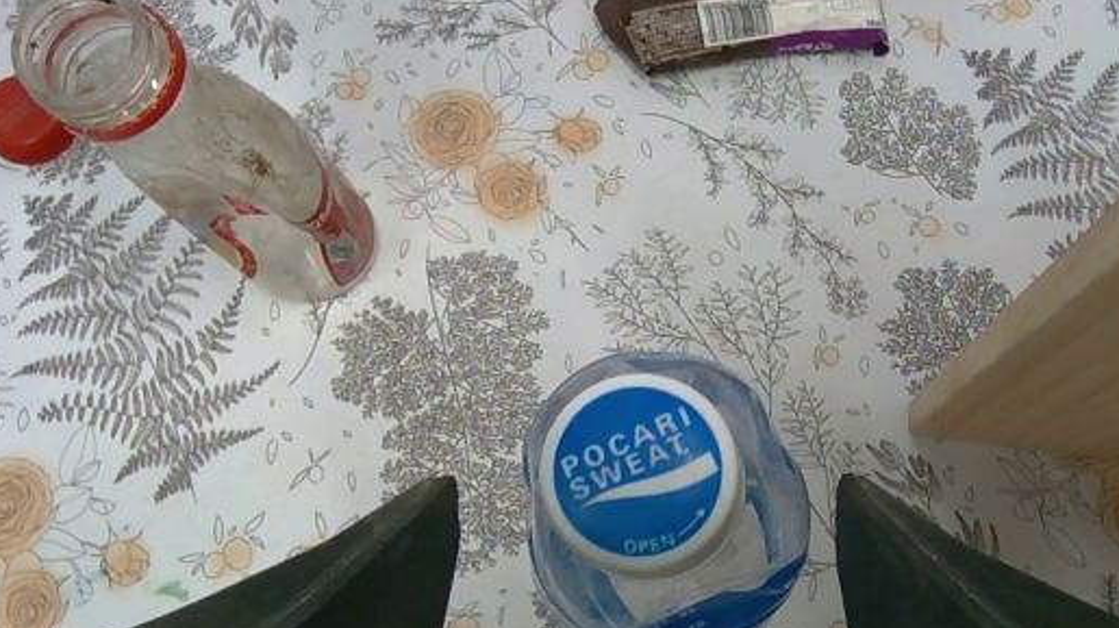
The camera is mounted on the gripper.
Suppose a depth-based mist overlay is applied to the picture. Which of the brown wrapper or the blue-and-white cap at 639,481 would be hidden more by the mist? -> the brown wrapper
If the brown wrapper were picked up and set down right beside the blue-and-white cap at 639,481, would it have moved mostly away from the camera or toward the camera? -> toward the camera
